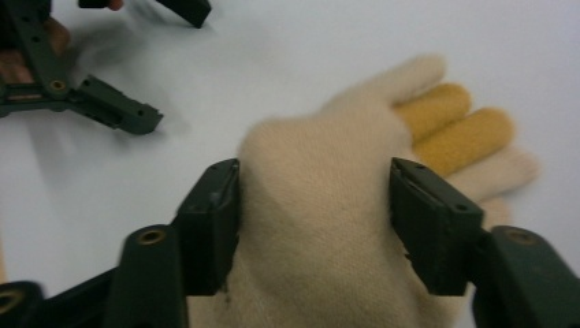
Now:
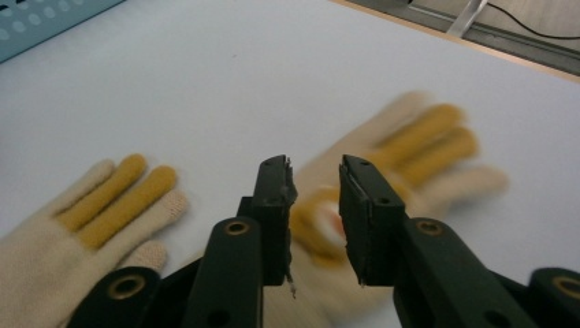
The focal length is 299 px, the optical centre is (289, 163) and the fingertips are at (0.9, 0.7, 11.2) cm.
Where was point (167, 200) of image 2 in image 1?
[511, 155]
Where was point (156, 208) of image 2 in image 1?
[501, 162]
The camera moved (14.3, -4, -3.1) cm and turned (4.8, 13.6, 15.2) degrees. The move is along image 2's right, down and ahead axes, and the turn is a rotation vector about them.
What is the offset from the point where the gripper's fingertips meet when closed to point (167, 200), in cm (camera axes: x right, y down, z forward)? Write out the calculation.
Same point in image 1: (511, 155)
Lens distortion: small
Corrected for the turn = (511, 155) rotated by (-4.8, -13.6, -15.2) degrees = (411, 138)
Shift in x = 411 - 167 = 244 px
Pixels from centre = 411 - 289 = 122 px
Depth = (focal length × move right - pixels from centre × move ahead) / shift = (299 × 14.3 - 122 × (-3.1)) / 244 = (4275.7 - (-378.2)) / 244 = 4653.9 / 244 = 19.1 cm
Right of the camera = (x - centre x) × depth / focal length = (167 - 289) × 19.1 / 299 = -7.8 cm
Down from the camera = (y - centre y) × depth / focal length = (200 - 163) × 19.1 / 299 = 2.4 cm
Offset = (right, down, depth) - fingertips = (-7.8, 2.4, 19.1) - (0.9, 0.7, 11.2) = (-8.7, 1.7, 7.9) cm
If I closed now, would that point be between the fingertips? no
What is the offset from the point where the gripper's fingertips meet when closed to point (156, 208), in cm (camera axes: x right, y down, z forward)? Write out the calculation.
Same point in image 1: (501, 162)
Lens distortion: small
Corrected for the turn = (501, 162) rotated by (-4.8, -13.6, -15.2) degrees = (405, 145)
Shift in x = 405 - 156 = 249 px
Pixels from centre = 405 - 289 = 116 px
Depth = (focal length × move right - pixels from centre × move ahead) / shift = (299 × 14.3 - 116 × (-3.1)) / 249 = (4275.7 - (-359.6)) / 249 = 4635.3 / 249 = 18.6 cm
Right of the camera = (x - centre x) × depth / focal length = (156 - 289) × 18.6 / 299 = -8.3 cm
Down from the camera = (y - centre y) × depth / focal length = (208 - 163) × 18.6 / 299 = 2.8 cm
Offset = (right, down, depth) - fingertips = (-8.3, 2.8, 18.6) - (0.9, 0.7, 11.2) = (-9.2, 2.1, 7.4) cm
If I closed now, would that point be between the fingertips? no
